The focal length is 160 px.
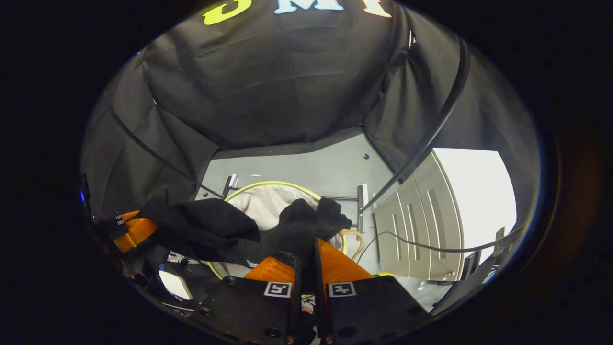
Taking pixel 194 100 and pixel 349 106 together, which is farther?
pixel 349 106

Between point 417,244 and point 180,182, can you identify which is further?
point 180,182

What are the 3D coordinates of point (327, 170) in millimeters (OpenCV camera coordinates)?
(116, -35, 878)

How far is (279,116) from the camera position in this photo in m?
0.76

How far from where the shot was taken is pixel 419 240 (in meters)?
0.31

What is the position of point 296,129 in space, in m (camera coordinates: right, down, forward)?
(-0.068, -0.309, 0.855)

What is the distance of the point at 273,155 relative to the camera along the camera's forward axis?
0.94 m

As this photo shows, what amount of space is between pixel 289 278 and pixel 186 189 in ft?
3.41

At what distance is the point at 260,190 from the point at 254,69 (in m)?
0.63

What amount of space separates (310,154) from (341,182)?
27.7 centimetres

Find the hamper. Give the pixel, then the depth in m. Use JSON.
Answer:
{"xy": [273, 183], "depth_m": 0.453}

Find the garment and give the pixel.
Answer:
[206, 225]

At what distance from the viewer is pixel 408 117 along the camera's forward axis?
698mm

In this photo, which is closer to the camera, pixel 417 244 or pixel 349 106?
pixel 417 244

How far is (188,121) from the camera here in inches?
25.55

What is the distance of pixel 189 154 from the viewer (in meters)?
0.78

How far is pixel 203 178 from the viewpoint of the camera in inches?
35.15

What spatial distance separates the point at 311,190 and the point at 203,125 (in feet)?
2.54

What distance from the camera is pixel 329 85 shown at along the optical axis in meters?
0.65
